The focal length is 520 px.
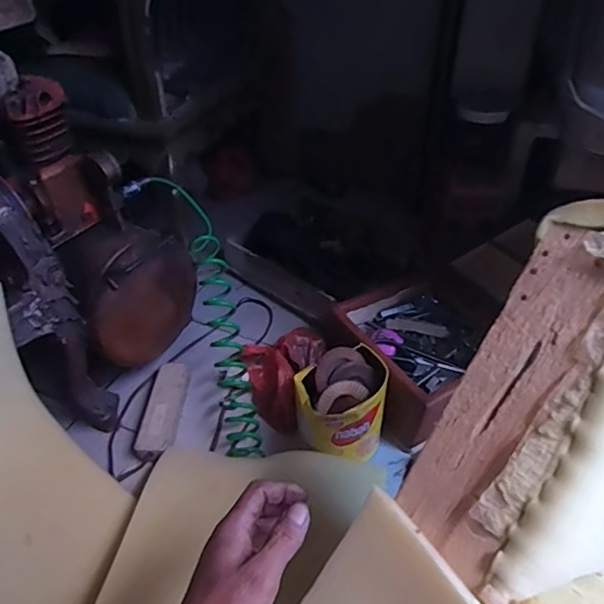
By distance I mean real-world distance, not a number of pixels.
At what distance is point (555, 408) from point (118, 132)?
1.015 metres

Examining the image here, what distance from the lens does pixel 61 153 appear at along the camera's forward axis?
0.802 meters

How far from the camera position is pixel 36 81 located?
2.366 ft

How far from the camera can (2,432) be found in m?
0.650

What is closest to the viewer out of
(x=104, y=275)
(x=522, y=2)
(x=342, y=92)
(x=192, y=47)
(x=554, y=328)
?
(x=554, y=328)

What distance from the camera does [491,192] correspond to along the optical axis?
44.71 inches

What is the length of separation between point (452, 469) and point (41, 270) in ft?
1.989

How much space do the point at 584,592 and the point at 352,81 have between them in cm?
133.5

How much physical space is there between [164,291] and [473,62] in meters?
0.805

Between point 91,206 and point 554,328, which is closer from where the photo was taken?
point 554,328

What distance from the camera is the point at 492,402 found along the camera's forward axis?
15.40 inches

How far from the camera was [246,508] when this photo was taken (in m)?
0.411

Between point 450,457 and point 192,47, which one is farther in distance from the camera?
point 192,47

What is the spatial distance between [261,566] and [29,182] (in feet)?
2.168

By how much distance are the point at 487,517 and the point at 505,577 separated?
38mm

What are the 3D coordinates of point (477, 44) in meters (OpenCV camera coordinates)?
(0.371, -0.543, 1.092)

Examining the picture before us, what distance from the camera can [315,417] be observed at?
0.789 meters

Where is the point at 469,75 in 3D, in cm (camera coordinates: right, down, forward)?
(36.2, -48.8, 111.4)

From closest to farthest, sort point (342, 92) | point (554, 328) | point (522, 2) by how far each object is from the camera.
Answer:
1. point (554, 328)
2. point (522, 2)
3. point (342, 92)

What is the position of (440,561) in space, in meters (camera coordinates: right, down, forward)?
(0.095, 0.179, 0.355)

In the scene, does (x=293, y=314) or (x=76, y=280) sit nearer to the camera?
(x=76, y=280)

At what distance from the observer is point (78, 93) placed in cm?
105.2

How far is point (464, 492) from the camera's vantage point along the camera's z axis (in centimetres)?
37.9
